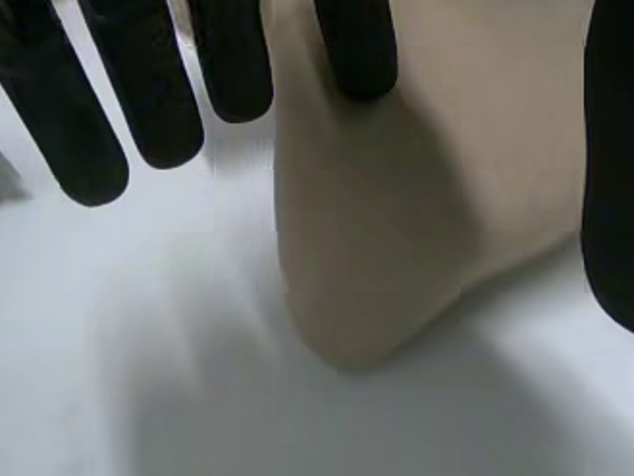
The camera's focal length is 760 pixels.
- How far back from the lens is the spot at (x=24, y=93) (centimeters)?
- ~12 cm
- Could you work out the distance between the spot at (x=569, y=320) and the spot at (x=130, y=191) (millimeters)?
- ~187 mm
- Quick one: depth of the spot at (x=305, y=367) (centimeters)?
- ~19 cm
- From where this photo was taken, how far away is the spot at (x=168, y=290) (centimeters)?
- ~24 cm
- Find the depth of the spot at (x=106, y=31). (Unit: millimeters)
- ~122 mm
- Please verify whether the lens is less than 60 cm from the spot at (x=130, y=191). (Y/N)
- Y
